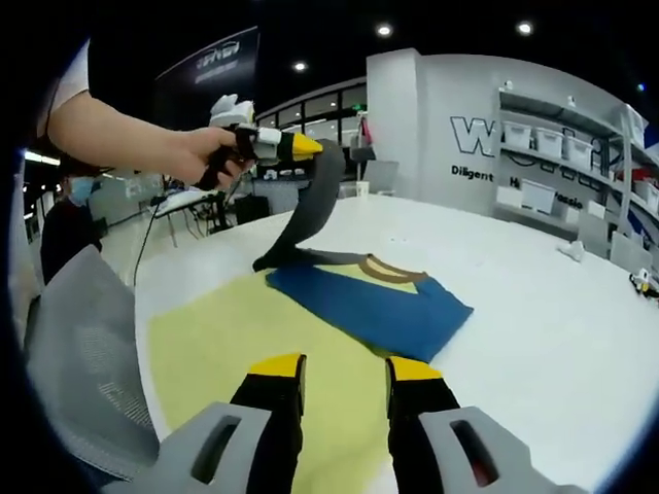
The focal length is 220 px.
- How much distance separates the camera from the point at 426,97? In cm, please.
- about 205.1 cm
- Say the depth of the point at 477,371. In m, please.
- about 0.190 m
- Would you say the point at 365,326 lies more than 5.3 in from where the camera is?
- yes
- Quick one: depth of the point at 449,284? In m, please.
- about 0.359 m
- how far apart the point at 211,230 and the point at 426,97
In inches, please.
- about 146.1 in
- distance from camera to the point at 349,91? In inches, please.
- about 124.6 in
